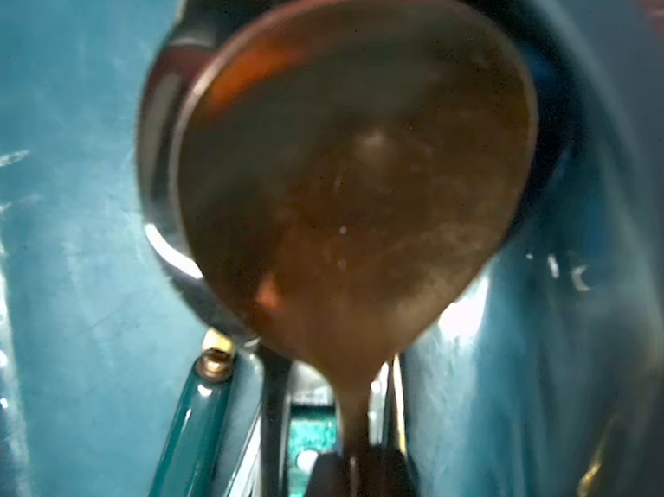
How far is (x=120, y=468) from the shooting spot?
0.611ft

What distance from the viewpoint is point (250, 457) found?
15.5 cm

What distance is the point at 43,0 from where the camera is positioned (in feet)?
0.418

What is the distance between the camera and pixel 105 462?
0.615ft

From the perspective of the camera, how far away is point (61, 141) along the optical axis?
0.143 metres

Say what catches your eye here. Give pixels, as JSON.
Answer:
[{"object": "copper-toned spoon", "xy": [356, 161]}]

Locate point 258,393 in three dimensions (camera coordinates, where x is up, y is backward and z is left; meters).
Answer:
(-0.032, -0.154, 0.018)

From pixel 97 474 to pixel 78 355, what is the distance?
0.040m

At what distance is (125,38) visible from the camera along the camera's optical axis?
12.5cm

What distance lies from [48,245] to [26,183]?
0.016 metres

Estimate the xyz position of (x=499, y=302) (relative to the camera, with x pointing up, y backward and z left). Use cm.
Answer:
(-1.0, -12.3, -3.5)

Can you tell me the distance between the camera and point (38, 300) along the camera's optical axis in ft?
0.553

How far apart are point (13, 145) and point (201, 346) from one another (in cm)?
6.7

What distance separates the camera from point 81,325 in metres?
0.167
